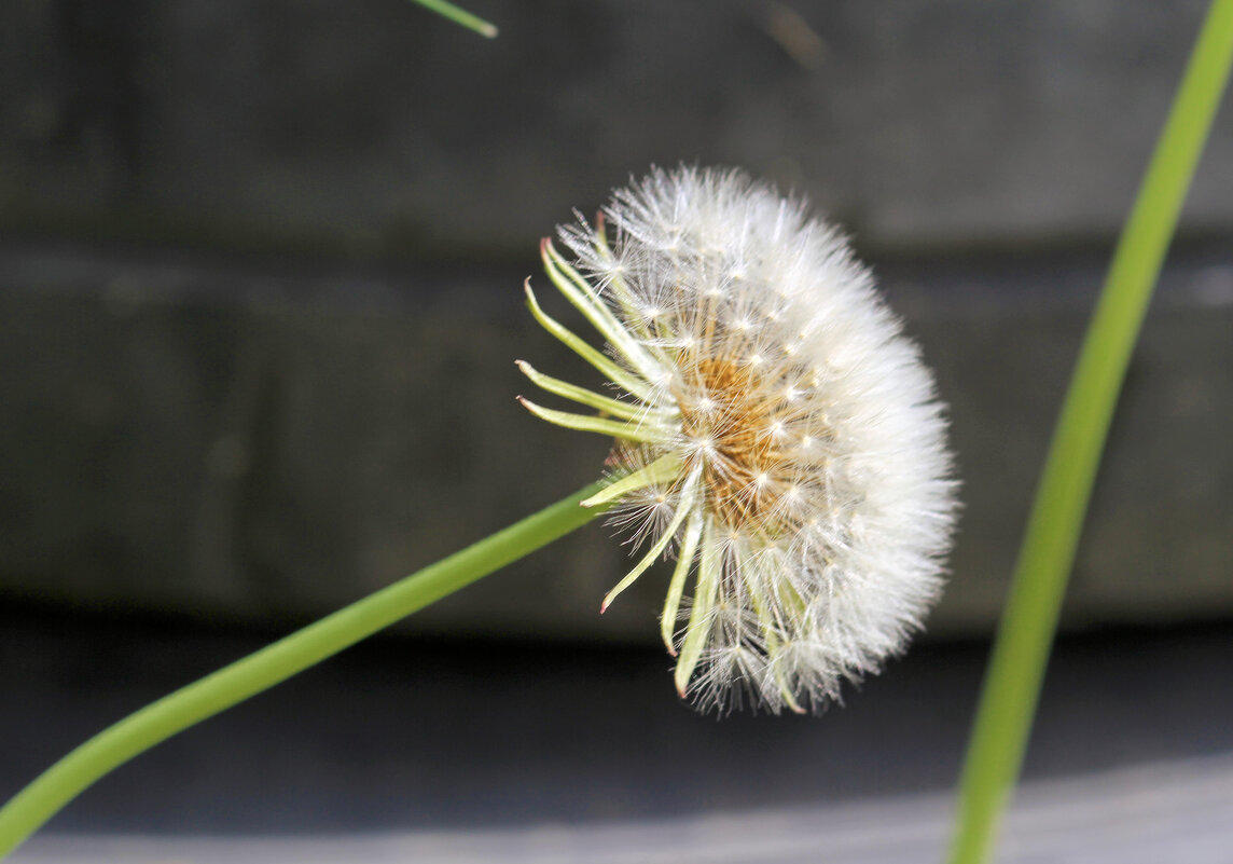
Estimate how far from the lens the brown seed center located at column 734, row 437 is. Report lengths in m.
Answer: Its depth is about 0.133 metres.
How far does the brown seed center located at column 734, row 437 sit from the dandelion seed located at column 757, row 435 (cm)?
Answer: About 0.2 centimetres apart.
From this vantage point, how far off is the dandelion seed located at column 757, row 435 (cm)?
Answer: It's about 13.5 centimetres away.
